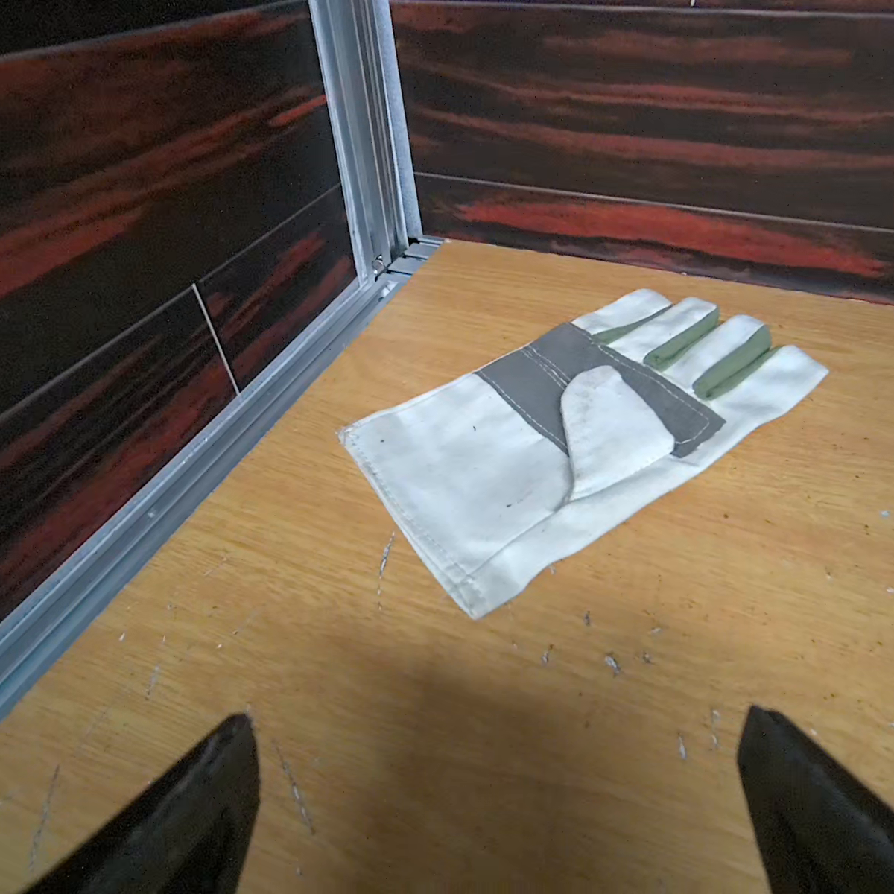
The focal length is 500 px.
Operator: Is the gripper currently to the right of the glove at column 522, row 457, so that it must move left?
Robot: no
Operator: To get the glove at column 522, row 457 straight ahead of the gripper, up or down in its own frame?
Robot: The gripper should go down.
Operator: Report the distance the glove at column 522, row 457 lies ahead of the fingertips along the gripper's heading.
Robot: Still 16.3 centimetres.
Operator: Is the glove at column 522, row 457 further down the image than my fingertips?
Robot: No.
